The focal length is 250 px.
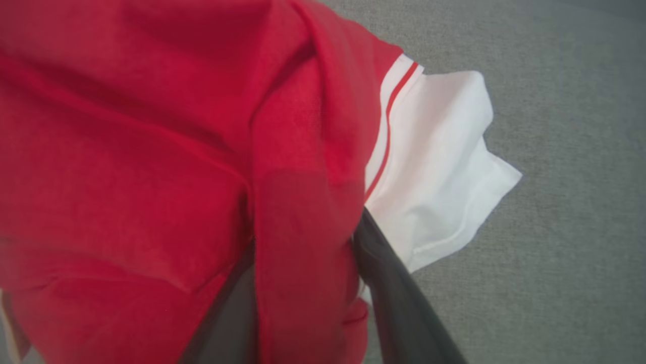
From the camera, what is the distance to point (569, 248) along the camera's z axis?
155 mm

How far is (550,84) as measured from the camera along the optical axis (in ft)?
0.620

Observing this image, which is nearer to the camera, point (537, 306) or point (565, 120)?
point (537, 306)

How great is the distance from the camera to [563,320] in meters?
0.146

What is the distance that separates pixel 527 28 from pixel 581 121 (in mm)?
96

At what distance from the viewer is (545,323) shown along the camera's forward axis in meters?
0.144

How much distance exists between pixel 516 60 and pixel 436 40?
0.227ft

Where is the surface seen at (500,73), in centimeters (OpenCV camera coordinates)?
(13.8, -9.3, 18.6)

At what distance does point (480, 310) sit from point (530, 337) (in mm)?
37

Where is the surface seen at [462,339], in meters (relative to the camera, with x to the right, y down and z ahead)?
(0.080, 0.084, 0.138)

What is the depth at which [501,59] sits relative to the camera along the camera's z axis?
0.191 meters

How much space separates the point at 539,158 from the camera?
0.550 ft

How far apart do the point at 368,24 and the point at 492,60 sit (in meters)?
0.102

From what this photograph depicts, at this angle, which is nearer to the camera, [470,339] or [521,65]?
[470,339]

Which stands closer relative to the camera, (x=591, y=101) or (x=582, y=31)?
(x=591, y=101)

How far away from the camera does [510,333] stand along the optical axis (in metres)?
0.141

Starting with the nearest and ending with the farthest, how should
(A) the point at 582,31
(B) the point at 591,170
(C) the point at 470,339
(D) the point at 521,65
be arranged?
(C) the point at 470,339 → (B) the point at 591,170 → (D) the point at 521,65 → (A) the point at 582,31

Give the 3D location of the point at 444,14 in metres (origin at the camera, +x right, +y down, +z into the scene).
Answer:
(0.102, -0.148, 0.200)

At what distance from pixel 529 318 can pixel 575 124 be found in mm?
150

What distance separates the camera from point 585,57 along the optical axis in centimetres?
20.6

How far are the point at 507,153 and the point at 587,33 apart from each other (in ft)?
0.627

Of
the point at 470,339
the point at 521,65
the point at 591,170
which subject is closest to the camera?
the point at 470,339

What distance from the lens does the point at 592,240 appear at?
0.518 feet
